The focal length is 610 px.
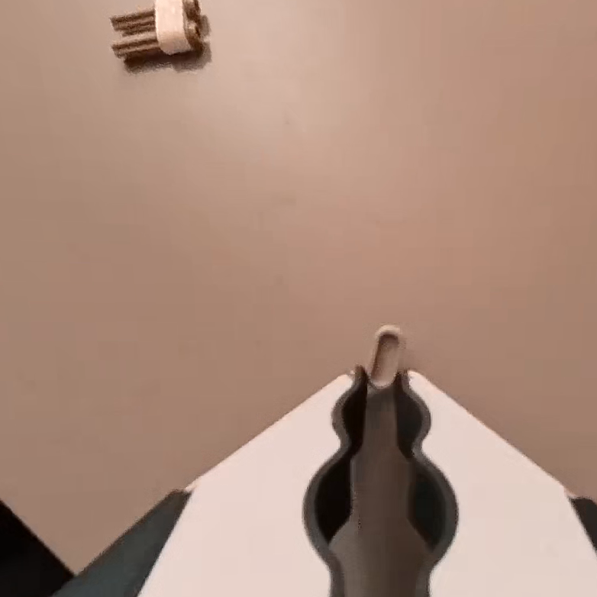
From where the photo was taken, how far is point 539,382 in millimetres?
145

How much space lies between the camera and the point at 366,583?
0.14 meters

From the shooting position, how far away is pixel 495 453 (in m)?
0.10

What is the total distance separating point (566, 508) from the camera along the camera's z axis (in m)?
0.08

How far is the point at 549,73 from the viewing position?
16.7 cm

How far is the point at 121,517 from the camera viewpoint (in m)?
0.17
